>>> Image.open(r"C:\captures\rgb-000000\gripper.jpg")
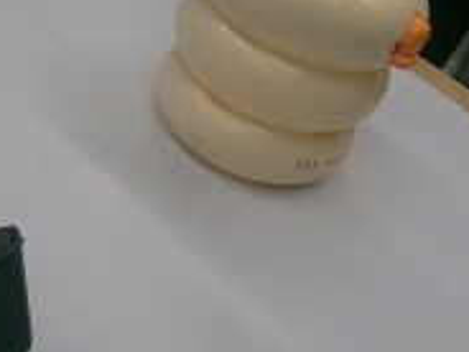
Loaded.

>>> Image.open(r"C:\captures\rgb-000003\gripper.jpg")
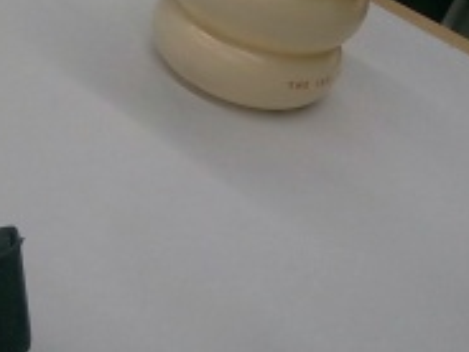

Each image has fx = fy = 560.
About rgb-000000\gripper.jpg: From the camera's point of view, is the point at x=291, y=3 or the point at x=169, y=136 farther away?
The point at x=169, y=136.
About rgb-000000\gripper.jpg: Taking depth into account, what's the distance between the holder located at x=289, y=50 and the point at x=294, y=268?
8.9cm.
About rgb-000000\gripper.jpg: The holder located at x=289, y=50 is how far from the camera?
21.7cm.
